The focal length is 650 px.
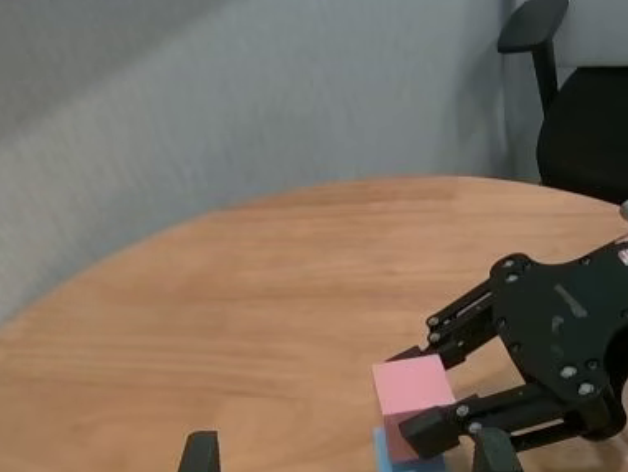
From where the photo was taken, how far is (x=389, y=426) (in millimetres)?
257

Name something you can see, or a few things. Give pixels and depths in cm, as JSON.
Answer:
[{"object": "pink cube", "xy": [416, 401], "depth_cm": 25.7}]

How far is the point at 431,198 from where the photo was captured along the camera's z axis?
1.627 ft

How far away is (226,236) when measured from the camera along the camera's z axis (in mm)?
525

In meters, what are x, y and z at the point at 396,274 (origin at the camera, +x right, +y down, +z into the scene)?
(0.055, 0.026, 0.433)

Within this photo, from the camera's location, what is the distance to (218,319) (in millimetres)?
442

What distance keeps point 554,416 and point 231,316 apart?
0.848 ft

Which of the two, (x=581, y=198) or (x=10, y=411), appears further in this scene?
(x=581, y=198)

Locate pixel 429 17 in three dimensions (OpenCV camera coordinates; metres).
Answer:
(0.185, -0.349, 1.058)

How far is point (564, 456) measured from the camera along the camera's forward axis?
0.297m

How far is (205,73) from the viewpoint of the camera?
2.167ft

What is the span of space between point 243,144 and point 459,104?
1.991 feet

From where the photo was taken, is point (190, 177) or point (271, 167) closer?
point (190, 177)

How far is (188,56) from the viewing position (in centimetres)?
64.1

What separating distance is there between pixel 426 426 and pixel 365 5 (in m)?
0.753

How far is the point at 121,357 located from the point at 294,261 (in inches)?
5.46

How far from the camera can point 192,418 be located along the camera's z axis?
0.374 meters
